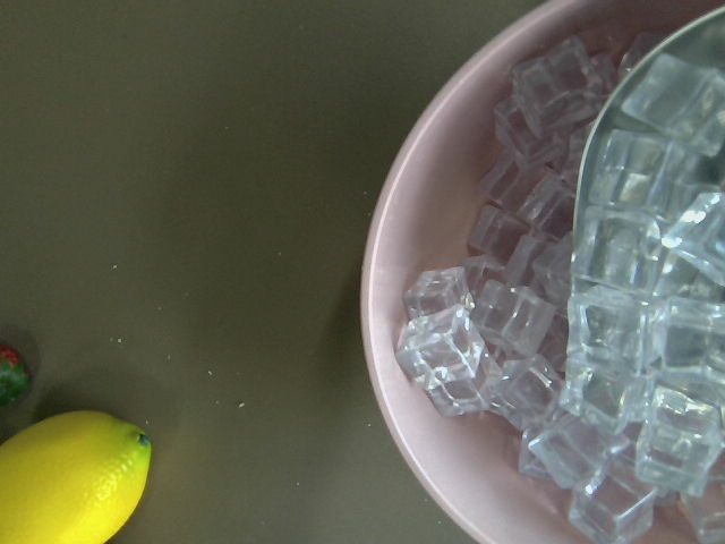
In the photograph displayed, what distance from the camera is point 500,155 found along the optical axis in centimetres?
22.8

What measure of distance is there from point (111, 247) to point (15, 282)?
6.0cm

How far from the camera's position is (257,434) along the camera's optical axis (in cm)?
28.3

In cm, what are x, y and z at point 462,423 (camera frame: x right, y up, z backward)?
(4.2, -6.4, -22.0)

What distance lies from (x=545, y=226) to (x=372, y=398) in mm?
126

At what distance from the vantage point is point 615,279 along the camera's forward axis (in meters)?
0.171

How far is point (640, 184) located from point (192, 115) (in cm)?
20.4

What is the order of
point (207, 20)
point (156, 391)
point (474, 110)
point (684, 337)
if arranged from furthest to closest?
1. point (156, 391)
2. point (207, 20)
3. point (474, 110)
4. point (684, 337)

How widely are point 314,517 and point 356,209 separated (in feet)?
0.556

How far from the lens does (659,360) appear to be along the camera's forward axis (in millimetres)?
172

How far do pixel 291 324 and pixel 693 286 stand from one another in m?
0.179

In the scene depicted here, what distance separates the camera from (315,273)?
0.267 m

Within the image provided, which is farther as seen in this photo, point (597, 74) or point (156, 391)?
point (156, 391)

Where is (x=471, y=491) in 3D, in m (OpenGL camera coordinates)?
(0.039, -0.080, -0.190)

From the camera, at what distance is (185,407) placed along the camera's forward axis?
11.20 inches

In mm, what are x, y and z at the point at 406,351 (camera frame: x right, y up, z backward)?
(16, -30, -195)

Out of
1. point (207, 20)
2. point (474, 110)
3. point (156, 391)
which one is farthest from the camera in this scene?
point (156, 391)

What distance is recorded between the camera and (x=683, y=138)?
16.0 centimetres

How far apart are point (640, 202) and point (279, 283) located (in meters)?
0.169

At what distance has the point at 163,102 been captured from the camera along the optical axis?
0.857 ft

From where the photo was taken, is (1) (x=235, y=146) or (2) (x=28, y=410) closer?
(1) (x=235, y=146)

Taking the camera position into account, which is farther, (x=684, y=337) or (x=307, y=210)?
(x=307, y=210)

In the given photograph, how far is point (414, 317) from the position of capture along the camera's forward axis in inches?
8.29
